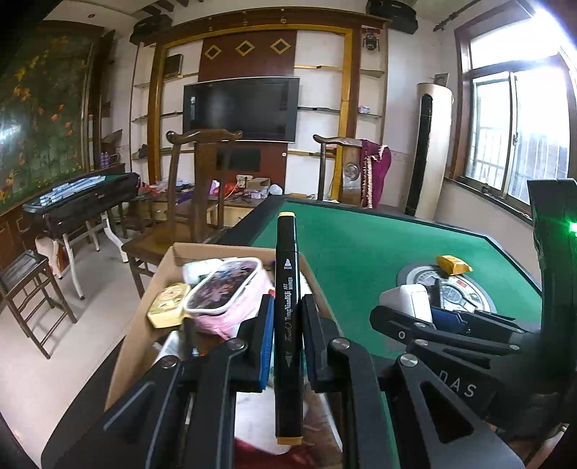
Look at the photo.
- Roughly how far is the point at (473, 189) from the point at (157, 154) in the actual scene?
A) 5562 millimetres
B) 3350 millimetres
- B) 3350 millimetres
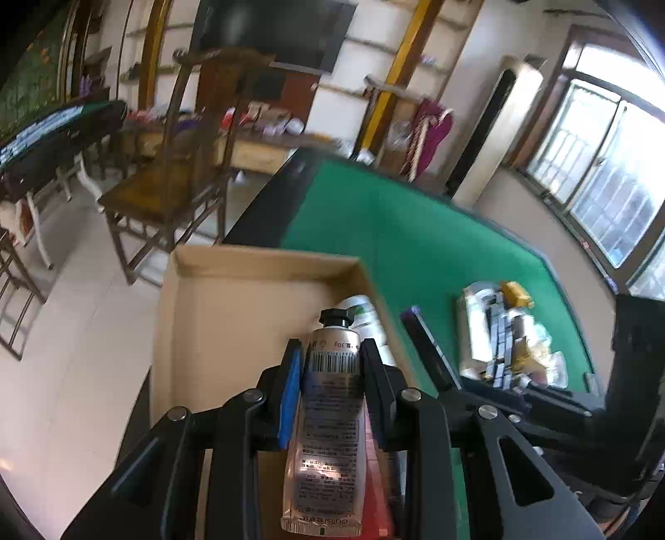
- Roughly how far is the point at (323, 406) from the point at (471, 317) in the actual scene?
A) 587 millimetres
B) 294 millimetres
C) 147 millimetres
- B) 294 millimetres
